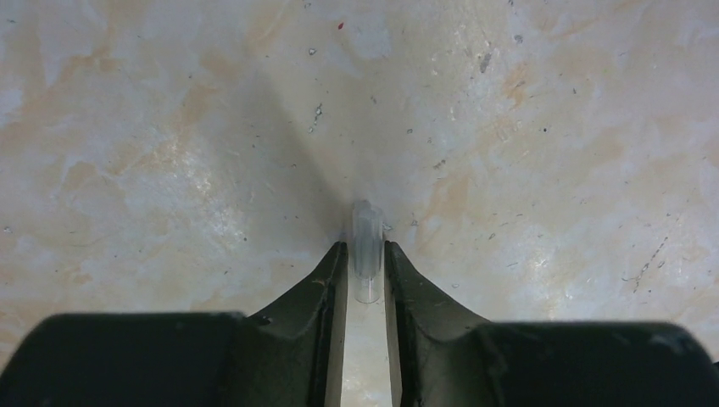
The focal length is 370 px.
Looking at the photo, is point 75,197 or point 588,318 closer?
point 75,197

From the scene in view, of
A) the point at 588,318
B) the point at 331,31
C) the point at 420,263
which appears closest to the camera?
the point at 331,31

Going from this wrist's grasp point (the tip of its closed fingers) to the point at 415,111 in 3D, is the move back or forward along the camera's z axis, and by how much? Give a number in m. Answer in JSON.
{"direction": "back", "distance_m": 0.018}

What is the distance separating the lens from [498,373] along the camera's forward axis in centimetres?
3.3

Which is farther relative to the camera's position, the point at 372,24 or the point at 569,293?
the point at 569,293

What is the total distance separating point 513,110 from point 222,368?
131 mm

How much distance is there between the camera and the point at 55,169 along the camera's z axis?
0.414 feet

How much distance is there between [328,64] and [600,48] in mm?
96

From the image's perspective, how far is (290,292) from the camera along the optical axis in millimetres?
94

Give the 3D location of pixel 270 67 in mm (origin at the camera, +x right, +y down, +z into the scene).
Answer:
(-31, -45, 120)

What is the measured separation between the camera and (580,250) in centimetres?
16.6

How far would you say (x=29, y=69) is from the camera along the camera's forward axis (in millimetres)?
113

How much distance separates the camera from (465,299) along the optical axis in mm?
172

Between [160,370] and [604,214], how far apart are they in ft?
0.583

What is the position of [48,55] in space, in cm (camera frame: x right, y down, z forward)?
(-9.8, -4.6, 11.2)

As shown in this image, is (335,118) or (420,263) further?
(420,263)

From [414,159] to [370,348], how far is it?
9.7 centimetres

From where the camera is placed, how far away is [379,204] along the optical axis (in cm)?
14.6

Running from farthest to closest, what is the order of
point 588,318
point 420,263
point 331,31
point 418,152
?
point 588,318 → point 420,263 → point 418,152 → point 331,31

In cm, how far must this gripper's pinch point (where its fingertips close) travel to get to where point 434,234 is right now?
3.0

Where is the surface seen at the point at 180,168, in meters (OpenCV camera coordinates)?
(-0.067, -0.013, 0.131)

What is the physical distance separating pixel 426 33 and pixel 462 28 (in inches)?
0.48

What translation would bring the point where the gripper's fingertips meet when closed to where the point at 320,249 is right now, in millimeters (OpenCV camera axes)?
(-18, 0, 2)

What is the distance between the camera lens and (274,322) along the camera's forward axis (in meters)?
0.072

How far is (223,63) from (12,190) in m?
0.089

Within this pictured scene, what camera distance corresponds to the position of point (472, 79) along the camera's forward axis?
12.9 cm

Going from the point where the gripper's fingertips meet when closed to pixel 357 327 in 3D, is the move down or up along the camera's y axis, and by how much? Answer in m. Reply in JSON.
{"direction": "down", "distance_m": 0.039}
